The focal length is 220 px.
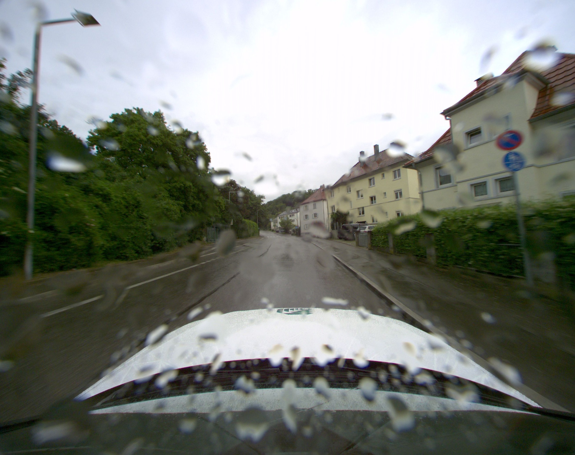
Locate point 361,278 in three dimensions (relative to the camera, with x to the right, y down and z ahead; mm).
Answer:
(2057, 1520, 6325)

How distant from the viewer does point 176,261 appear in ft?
37.0

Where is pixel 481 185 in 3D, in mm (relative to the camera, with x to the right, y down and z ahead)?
(9457, -1980, 10708)

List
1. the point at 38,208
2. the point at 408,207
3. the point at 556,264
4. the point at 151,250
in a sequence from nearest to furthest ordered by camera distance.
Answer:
1. the point at 556,264
2. the point at 38,208
3. the point at 151,250
4. the point at 408,207

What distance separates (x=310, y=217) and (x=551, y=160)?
176ft

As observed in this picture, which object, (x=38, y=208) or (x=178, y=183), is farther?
(x=178, y=183)

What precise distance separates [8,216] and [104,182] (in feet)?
13.3

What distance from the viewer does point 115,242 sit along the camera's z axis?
9705 mm

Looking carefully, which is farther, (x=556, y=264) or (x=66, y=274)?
(x=66, y=274)

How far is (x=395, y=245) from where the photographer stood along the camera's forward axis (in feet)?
33.6

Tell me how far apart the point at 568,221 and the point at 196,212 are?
18.9 meters

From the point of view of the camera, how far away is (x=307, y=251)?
15.1 metres

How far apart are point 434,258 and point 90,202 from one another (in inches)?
547

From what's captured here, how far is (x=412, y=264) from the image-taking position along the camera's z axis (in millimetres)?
7520

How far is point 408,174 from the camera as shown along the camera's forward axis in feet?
90.6

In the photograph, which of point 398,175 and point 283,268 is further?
point 398,175

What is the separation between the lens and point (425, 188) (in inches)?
536

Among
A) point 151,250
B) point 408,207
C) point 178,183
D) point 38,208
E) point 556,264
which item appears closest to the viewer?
point 556,264

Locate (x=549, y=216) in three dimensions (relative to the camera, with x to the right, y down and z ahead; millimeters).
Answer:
(4646, -169, 3872)

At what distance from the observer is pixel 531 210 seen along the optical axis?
166 inches

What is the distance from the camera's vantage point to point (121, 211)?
10.4 metres

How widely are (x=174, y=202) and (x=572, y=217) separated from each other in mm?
16000

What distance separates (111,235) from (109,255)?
2.95 ft
